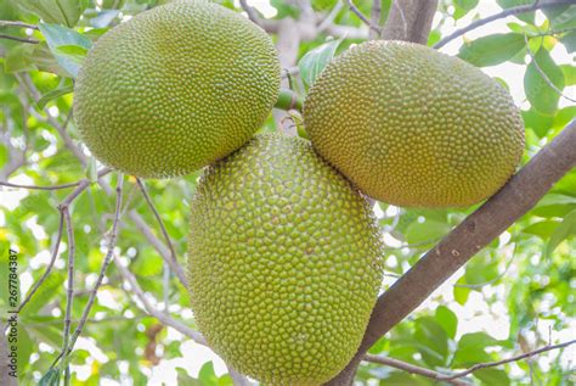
Report the point-to-point distance between the smaller twig near column 105, row 266 and the yellow-green fruit near column 281, row 262.
[a] 0.2 m [b] 0.4 m
Answer: b
How far away does the yellow-green fruit near column 281, row 262 sit from the point where this was shot?
[a] 0.3 m [b] 1.3 m [c] 0.1 m [d] 0.6 m
Answer: b
Is the spot at column 220, row 152 nearer the camera than the green leaf near column 492, row 49, or is it the reverse?
[a] the spot at column 220, row 152 [b] the green leaf near column 492, row 49
Answer: a
Where along the depth axis is the smaller twig near column 105, row 266, counting from the camera?
[a] 0.6 m [b] 1.5 m [c] 0.9 m
Answer: b
Is the spot at column 376, row 79 at less than 2 m from the camera?
[a] Yes [b] No
Answer: a
Along the viewing direction, how far away is the spot at column 204, row 231?
[a] 0.7 m [b] 1.4 m
Answer: b
